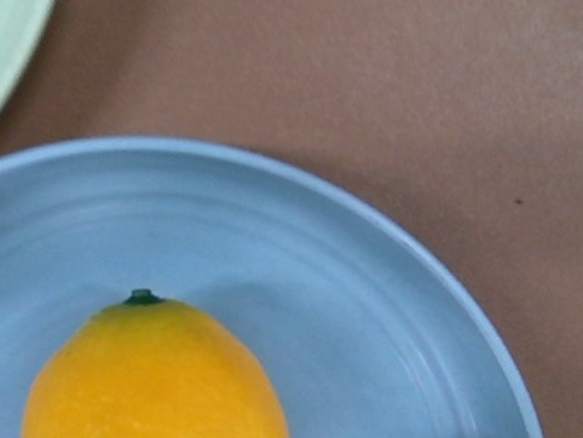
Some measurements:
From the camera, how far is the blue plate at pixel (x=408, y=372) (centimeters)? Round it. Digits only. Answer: 17
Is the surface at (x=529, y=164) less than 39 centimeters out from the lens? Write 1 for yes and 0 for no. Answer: 1
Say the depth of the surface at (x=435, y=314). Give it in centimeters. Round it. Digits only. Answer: 16
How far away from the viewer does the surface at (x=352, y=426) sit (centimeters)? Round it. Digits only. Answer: 17
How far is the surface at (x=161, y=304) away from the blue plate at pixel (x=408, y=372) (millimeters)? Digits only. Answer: 65
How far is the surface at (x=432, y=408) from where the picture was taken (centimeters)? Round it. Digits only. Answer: 17
